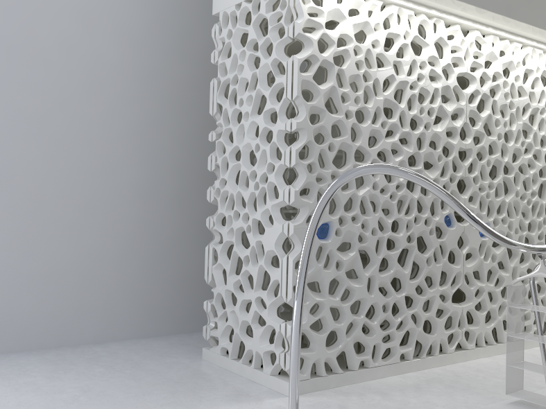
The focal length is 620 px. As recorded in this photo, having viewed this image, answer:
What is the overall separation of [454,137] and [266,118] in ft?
6.28

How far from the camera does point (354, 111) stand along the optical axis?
193 inches

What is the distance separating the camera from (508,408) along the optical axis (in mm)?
3980

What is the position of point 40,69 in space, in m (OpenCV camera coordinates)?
(-2.15, -1.25, 5.62)

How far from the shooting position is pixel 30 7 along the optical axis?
5553 millimetres

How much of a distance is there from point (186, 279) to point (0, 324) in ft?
6.26

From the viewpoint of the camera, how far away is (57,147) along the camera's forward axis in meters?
5.72

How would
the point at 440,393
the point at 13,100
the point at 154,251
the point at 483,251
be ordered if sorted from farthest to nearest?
the point at 154,251, the point at 483,251, the point at 13,100, the point at 440,393

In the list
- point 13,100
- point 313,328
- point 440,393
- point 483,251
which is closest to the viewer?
point 440,393

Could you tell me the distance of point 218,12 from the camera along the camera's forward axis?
17.9ft

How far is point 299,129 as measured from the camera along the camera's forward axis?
460 centimetres

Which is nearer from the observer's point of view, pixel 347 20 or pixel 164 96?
pixel 347 20

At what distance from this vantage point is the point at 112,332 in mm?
6091

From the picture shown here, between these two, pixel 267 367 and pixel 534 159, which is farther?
pixel 534 159

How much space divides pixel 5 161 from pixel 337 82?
9.91 feet

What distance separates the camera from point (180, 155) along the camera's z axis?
256 inches

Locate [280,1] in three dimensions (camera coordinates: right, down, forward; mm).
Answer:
(58, -1573, 4722)

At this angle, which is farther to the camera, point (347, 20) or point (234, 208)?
point (234, 208)

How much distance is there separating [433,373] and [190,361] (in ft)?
6.90

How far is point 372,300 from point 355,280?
0.23 meters

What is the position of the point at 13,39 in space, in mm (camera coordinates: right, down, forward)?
(-2345, -1495, 5466)

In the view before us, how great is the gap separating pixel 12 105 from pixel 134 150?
1.24m

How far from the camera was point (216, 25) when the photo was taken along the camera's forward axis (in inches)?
216
